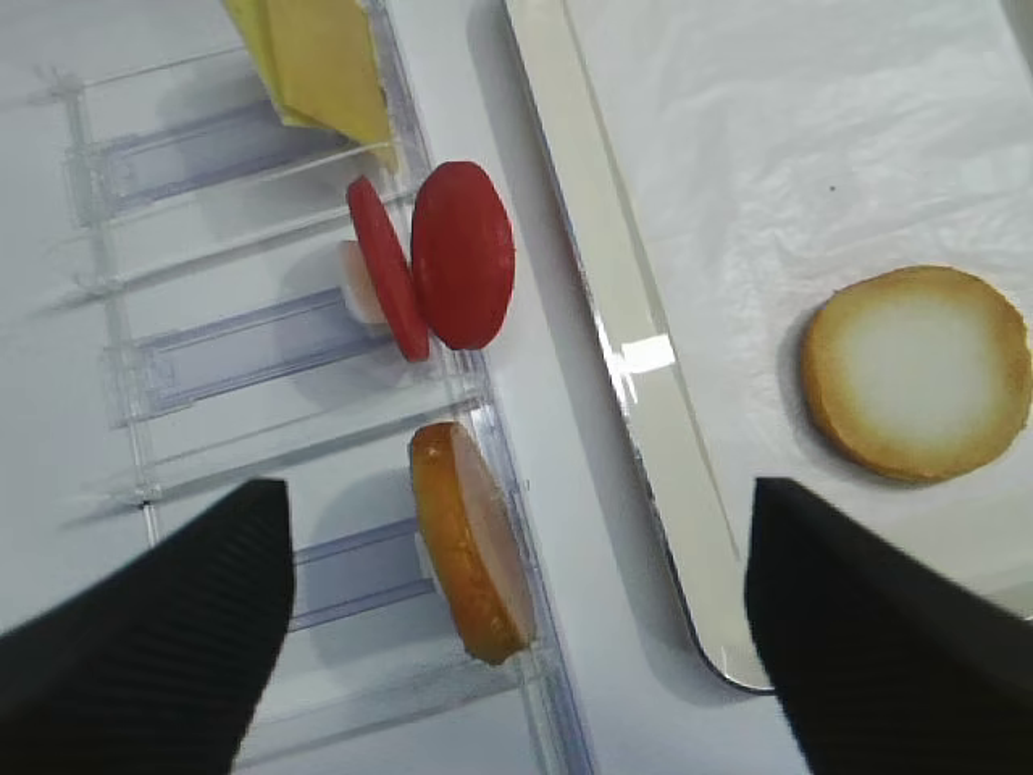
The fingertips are 25.3 centimeters off the tabletop.
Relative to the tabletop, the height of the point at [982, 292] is 1.8 centimeters.
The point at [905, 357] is 1.8 centimeters above the tabletop.
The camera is 37.7 centimeters above the tabletop.
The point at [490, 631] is 9.1 centimeters above the tabletop.
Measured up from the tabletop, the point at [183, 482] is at 0.0 centimeters.
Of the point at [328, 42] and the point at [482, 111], the point at [482, 111] is lower.
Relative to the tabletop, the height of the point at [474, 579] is 10.1 centimeters.
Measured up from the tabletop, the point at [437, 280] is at 3.9 centimeters.
